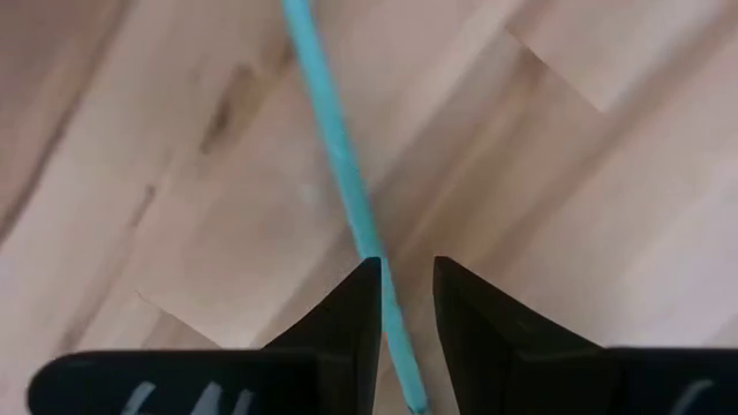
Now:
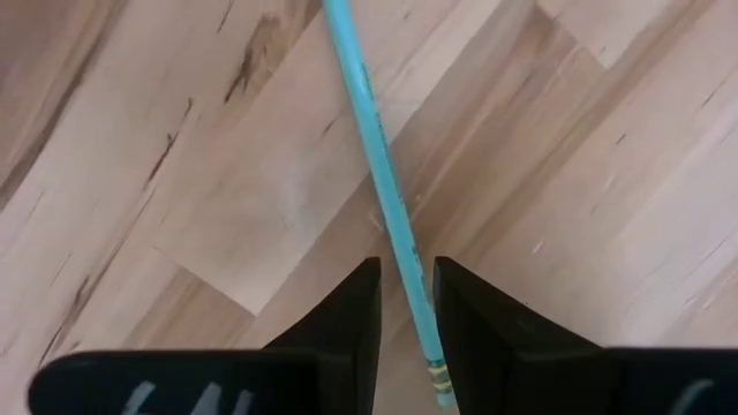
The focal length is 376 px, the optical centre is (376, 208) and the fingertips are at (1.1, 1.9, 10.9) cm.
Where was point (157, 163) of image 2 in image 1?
[138, 213]
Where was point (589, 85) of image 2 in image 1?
[585, 129]
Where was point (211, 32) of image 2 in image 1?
[188, 79]
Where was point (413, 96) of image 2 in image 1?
[393, 142]
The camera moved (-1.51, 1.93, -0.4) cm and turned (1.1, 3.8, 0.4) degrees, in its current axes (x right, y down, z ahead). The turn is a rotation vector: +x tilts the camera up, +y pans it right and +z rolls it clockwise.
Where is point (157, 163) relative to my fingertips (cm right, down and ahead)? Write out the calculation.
In image 1: (138, 213)
Lens distortion: small
Without the rotation = (138, 213) rotated by (-1.1, -3.8, -0.4) degrees = (101, 222)
Parallax in y = 222 - 163 = 59 px
Pixels from centre = 222 - 208 = 14 px
Depth = (focal length × move down - pixels from centre × move ahead) / parallax = (376 × 1.93 - 14 × (-0.4)) / 59 = (725.68 - (-5.6)) / 59 = 731.28 / 59 = 12.4 cm
Right of the camera = (x - centre x) × depth / focal length = (157 - 376) × 12.4 / 376 = -7.2 cm
Down from the camera = (y - centre y) × depth / focal length = (163 - 208) × 12.4 / 376 = -1.5 cm
From the fingertips = (right, down, depth) - fingertips = (-7.2, -1.5, 12.4) - (1.1, 1.9, 10.9) = (-8.3, -3.4, 1.5) cm
Between the fingers? no
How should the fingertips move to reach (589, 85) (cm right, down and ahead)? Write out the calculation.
In image 1: (585, 129)
Lens distortion: small
Without the rotation = (585, 129) rotated by (-1.1, -3.8, -0.4) degrees = (552, 138)
Parallax in y = 138 - 85 = 53 px
Pixels from centre = 138 - 208 = -70 px
Depth = (focal length × move down - pixels from centre × move ahead) / parallax = (376 × 1.93 - (-70) × (-0.4)) / 53 = (725.68 - 28) / 53 = 697.68 / 53 = 13.2 cm
Right of the camera = (x - centre x) × depth / focal length = (589 - 376) × 13.2 / 376 = 7.5 cm
Down from the camera = (y - centre y) × depth / focal length = (85 - 208) × 13.2 / 376 = -4.3 cm
From the fingertips = (right, down, depth) - fingertips = (7.5, -4.3, 13.2) - (1.1, 1.9, 10.9) = (6.4, -6.2, 2.3) cm
Between the fingers? no
